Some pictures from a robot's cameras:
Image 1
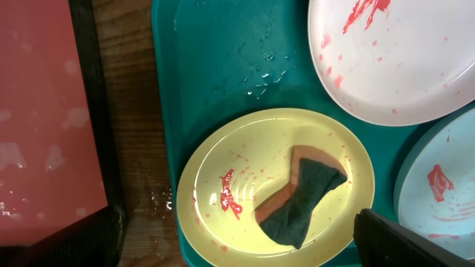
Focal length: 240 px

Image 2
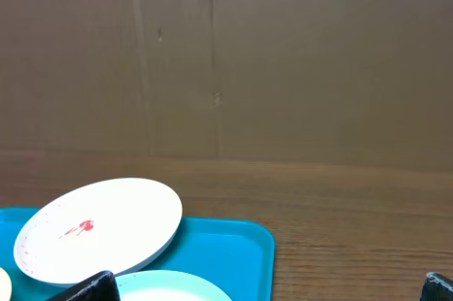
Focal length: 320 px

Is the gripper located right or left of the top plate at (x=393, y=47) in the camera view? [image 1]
Left.
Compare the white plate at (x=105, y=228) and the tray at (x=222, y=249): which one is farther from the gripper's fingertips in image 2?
The white plate.
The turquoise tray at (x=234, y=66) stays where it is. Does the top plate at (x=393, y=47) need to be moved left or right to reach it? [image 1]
Left.
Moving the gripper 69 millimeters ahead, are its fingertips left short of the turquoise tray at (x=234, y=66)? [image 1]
Yes.
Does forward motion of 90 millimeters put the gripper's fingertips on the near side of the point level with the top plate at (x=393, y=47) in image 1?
Yes.
